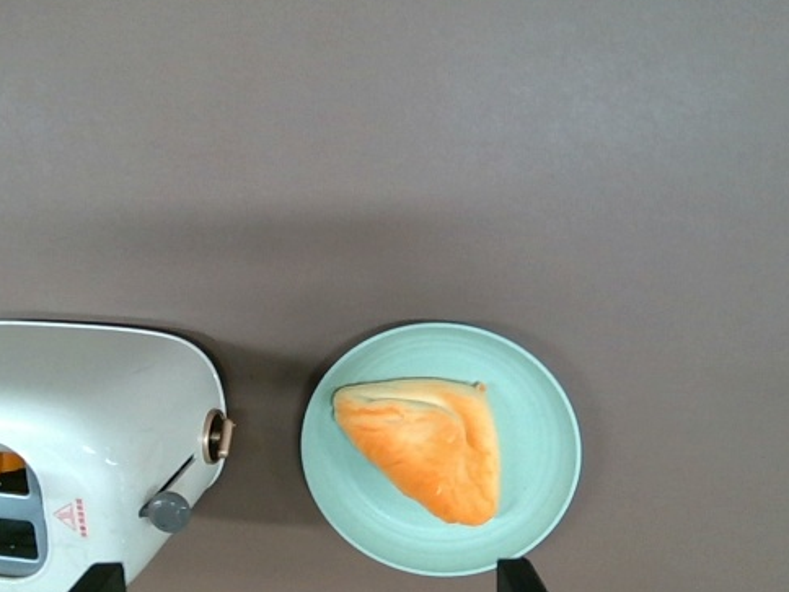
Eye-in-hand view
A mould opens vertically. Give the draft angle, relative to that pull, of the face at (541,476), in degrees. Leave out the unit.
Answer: 75
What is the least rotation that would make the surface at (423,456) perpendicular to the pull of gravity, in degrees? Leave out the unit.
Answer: 2
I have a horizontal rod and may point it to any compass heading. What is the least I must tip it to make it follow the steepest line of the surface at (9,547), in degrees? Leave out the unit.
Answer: 55
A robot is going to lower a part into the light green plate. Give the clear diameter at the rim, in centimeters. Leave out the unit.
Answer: 18.9
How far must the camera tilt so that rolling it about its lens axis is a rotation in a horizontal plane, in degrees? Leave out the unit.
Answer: 12
